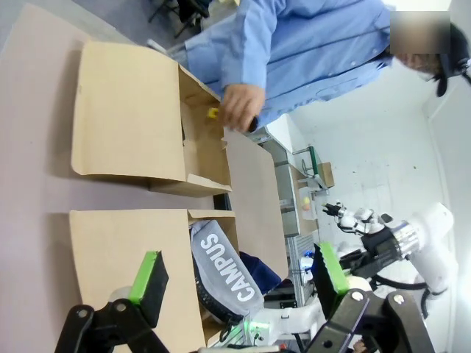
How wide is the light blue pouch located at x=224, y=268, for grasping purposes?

91 mm

